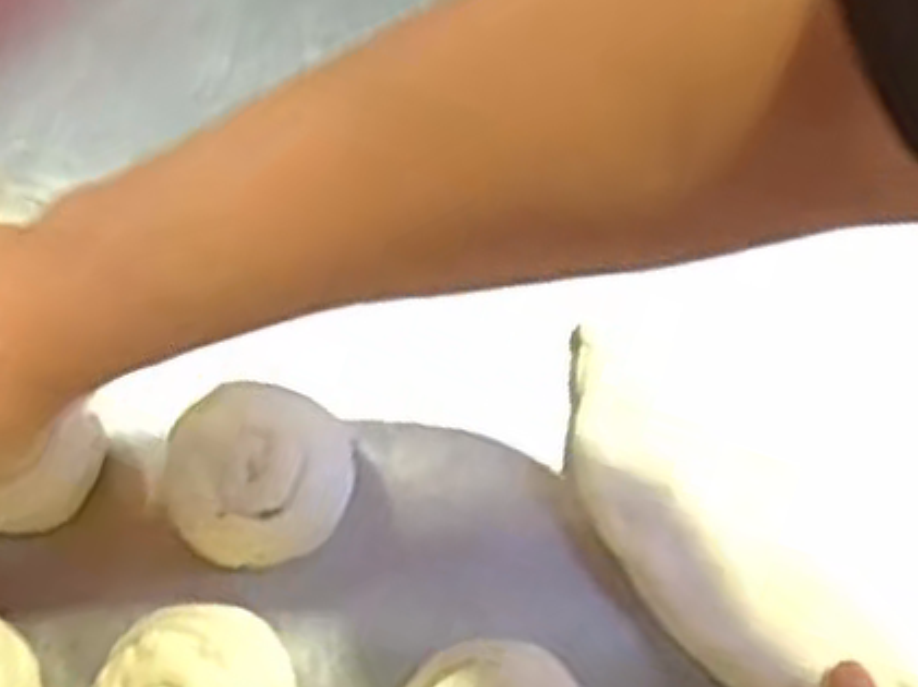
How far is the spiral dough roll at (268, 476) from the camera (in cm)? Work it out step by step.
Opposite edges: (160, 476), (355, 476)
Real size ≈ 6.8 cm
Size in the image = 355 - 160 = 195 px
Focal length ≈ 1470 px
Distance from the camera = focal length × real size / size in the image = 1470 × 6.8 / 195 = 51.3 cm
